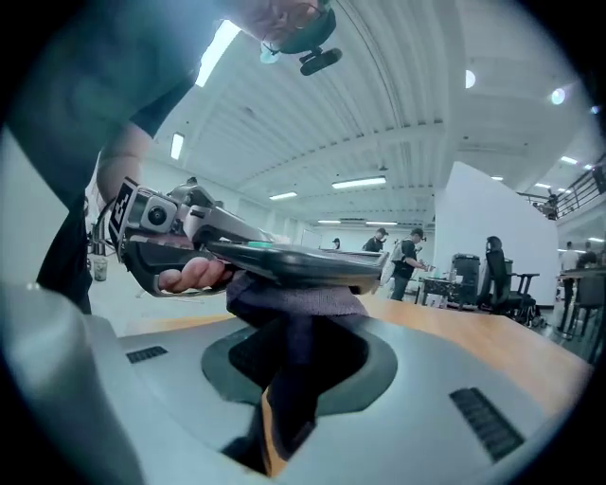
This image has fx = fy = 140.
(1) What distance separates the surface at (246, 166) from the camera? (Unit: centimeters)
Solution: 339.7 cm, roughly.
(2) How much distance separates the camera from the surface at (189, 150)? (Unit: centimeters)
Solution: Around 260.5 cm.
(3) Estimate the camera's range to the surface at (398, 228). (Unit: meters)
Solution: Roughly 4.716 m.
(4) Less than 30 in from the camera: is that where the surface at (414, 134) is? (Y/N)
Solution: N
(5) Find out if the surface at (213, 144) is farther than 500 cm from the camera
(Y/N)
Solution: N
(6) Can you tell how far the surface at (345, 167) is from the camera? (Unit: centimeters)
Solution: About 287.6 cm.
